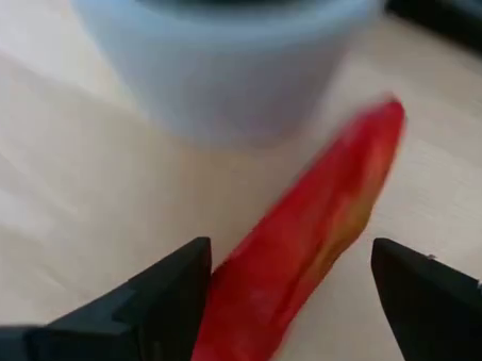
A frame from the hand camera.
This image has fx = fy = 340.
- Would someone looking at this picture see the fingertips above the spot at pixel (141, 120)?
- No
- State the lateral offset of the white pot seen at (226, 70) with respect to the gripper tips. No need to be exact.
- 22 millimetres to the left
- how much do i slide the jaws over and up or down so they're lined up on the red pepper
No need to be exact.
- 8 millimetres to the left, 13 millimetres down
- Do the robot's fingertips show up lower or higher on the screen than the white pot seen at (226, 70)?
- Lower
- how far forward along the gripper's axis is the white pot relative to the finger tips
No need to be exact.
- 14 millimetres
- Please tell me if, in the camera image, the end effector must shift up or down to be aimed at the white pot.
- Up
